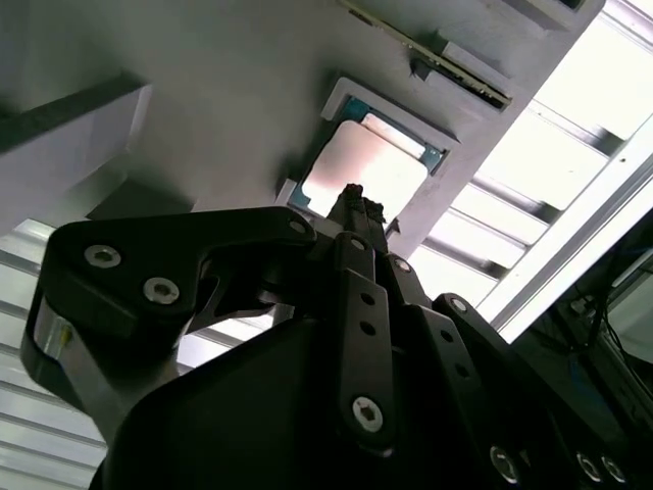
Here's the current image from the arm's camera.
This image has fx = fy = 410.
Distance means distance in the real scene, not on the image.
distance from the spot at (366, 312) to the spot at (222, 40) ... 12.8 cm
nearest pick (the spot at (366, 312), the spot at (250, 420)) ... The spot at (250, 420)
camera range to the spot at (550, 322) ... 111.5 cm
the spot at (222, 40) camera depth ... 15.8 cm
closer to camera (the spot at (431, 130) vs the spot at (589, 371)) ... The spot at (431, 130)
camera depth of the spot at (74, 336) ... 7.0 cm
